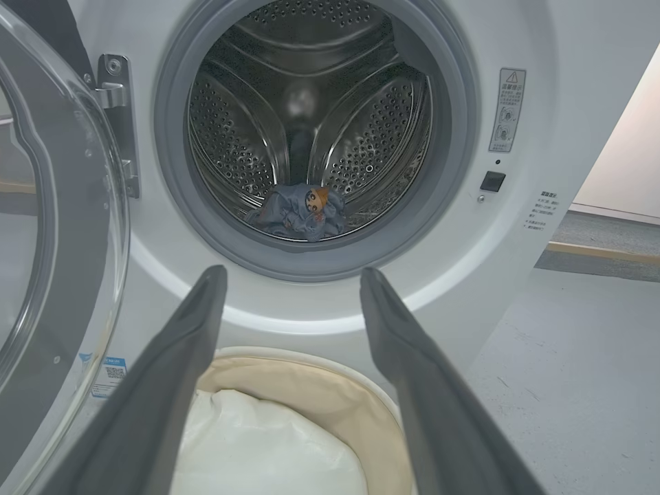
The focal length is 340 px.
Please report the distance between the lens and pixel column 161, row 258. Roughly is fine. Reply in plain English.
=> Pixel column 161, row 258 appears at a camera distance of 42 centimeters.
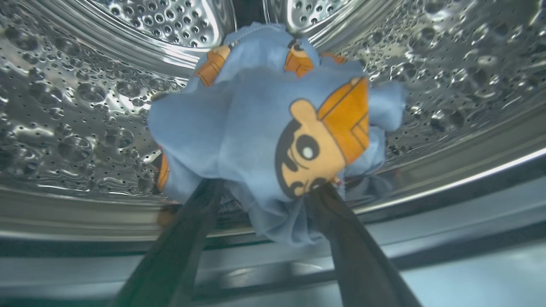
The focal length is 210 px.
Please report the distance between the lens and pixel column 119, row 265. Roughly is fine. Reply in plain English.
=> Pixel column 119, row 265 appears at a camera distance of 12 centimeters.
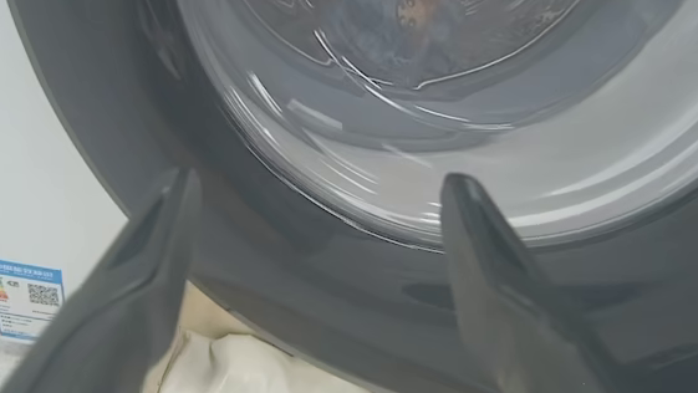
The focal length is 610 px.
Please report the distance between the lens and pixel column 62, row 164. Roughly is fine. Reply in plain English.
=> Pixel column 62, row 164 appears at a camera distance of 45 centimeters.
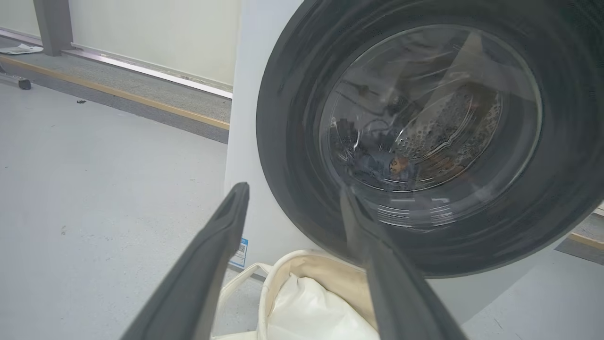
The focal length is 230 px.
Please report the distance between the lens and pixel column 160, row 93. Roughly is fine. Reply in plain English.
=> Pixel column 160, row 93 appears at a camera distance of 134 centimeters.
